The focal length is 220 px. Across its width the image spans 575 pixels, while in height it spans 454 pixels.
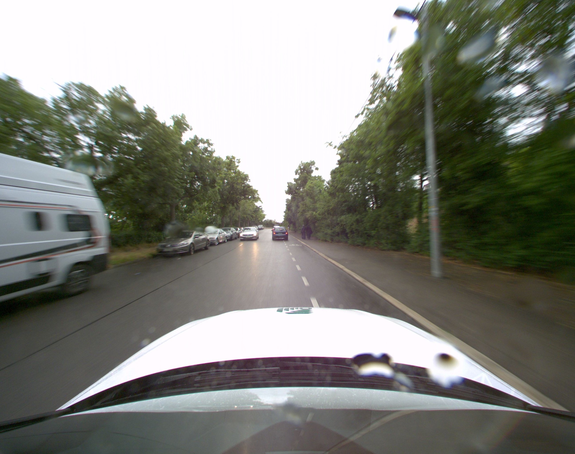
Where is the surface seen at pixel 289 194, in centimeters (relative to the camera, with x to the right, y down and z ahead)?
(-36, -474, 3316)

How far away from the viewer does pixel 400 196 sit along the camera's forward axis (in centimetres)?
1275

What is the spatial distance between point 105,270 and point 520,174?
37.4 feet

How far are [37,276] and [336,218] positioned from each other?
16.9 metres

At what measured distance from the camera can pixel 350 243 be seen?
1550 centimetres

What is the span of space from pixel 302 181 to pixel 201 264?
25.5 metres

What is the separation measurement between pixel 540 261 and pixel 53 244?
11858 mm

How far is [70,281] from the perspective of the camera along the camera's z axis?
5.04m

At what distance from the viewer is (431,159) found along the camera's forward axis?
6.18 metres

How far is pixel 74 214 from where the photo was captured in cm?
517

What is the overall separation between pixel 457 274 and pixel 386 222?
6401mm

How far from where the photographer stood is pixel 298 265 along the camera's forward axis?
846cm

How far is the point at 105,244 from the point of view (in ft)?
19.8

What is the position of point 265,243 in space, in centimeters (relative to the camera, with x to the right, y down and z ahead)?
(-220, 151, 1834)

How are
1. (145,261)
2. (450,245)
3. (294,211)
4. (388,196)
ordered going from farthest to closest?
1. (294,211)
2. (388,196)
3. (145,261)
4. (450,245)

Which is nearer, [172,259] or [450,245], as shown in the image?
[450,245]

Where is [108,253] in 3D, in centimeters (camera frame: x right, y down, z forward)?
(-513, 78, 601)

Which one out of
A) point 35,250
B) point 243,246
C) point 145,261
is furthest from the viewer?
point 243,246

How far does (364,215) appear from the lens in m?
15.4

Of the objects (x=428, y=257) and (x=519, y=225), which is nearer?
(x=519, y=225)

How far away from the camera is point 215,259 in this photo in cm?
987

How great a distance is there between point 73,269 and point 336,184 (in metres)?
15.0

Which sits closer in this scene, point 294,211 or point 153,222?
point 153,222
